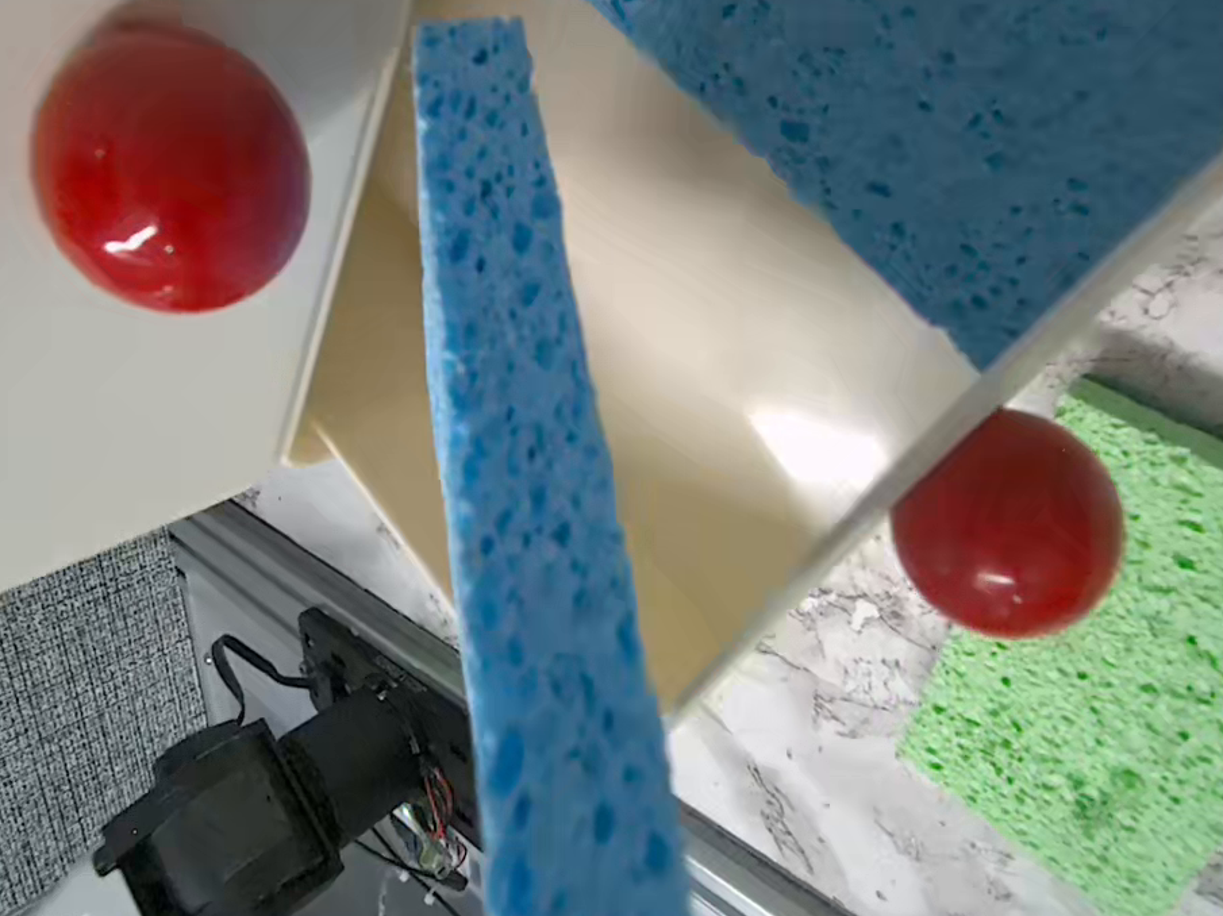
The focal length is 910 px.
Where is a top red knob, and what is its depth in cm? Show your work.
Location: (172, 168)
Edges: (109, 294), (232, 48)
Size in the image = √((232 − 109)² + (294 − 48)²) = 275 px
True size ≈ 2.9 cm
Depth = focal length × true size / size in the image = 910 × 2.9 / 275 = 9.6 cm
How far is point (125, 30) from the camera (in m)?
0.10
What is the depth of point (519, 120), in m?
0.11
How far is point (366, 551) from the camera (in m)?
0.51
